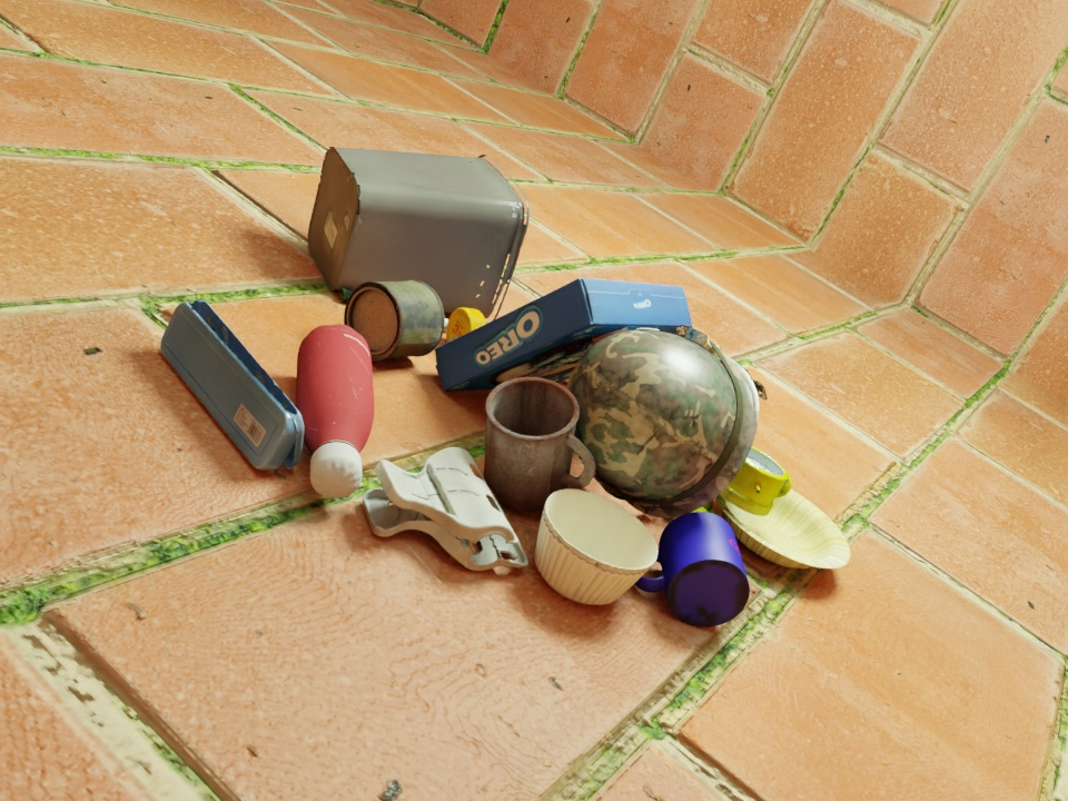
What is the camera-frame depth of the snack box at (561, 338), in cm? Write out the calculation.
Edge pixels: (440, 381), (681, 288)
Physical span across the view ≈ 30.0 cm
Span in pixels = √((681 - 440)² + (381 - 288)²) = 258 px
Focal length ≈ 1020 px
Depth = focal length · physical span / span in pixels = 1020 · 30.0 / 258 = 118.6 cm
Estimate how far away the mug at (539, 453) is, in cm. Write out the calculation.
Edge pixels: (535, 377), (535, 512)
Physical span across the view ≈ 13.2 cm
Span in pixels = 512 - 377 = 135 px
Depth = focal length · physical span / span in pixels = 1020 · 13.2 / 135 = 99.7 cm
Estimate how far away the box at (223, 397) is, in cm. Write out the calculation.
Edge pixels: (174, 313), (296, 464)
Physical span across the view ≈ 18.0 cm
Span in pixels = √((296 - 174)² + (464 - 313)²) = 194 px
Depth = focal length · physical span / span in pixels = 1020 · 18.0 / 194 = 94.6 cm
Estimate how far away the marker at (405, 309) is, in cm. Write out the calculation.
Edge pixels: (346, 304), (444, 309)
Physical span across the view ≈ 12.4 cm
Span in pixels = √((444 - 346)² + (309 - 304)²) = 98 px
Depth = focal length · physical span / span in pixels = 1020 · 12.4 / 98 = 129.1 cm
